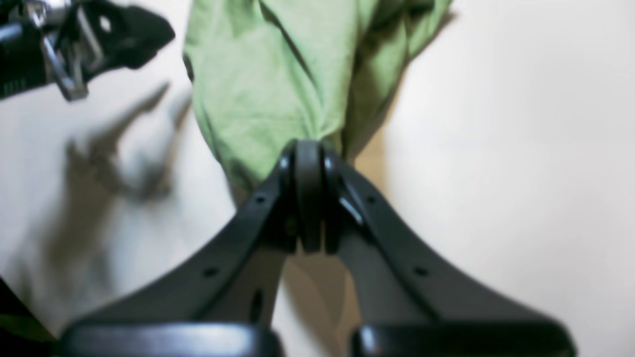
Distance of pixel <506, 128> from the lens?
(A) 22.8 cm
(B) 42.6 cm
(A)
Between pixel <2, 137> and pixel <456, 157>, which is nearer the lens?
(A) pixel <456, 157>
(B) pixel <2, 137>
(A)
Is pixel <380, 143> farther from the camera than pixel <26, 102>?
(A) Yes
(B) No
(B)
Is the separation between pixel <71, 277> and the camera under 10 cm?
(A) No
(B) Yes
(A)
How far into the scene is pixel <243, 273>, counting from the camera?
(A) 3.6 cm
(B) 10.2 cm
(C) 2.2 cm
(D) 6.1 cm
(D)
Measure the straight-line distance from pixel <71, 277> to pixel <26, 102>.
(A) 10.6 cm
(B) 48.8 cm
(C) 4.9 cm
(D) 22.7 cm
(D)
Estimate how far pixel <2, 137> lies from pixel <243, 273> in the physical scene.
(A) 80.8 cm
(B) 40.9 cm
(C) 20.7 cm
(B)
